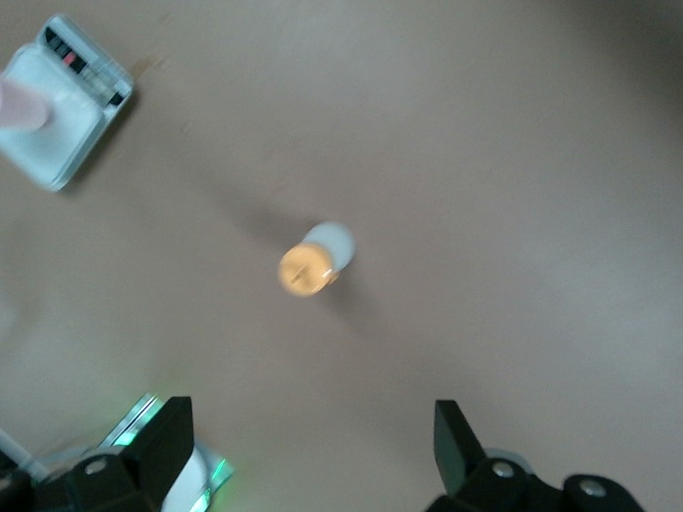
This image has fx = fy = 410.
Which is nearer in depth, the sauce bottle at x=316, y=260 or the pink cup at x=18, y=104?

The sauce bottle

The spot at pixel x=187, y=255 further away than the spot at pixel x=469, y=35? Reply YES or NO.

YES

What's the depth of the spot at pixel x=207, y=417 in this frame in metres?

Roughly 0.665 m

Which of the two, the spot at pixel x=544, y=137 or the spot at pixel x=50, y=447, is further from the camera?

The spot at pixel x=50, y=447

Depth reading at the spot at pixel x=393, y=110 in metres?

Roughly 0.546 m

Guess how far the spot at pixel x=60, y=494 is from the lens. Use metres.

Roughly 0.098 m

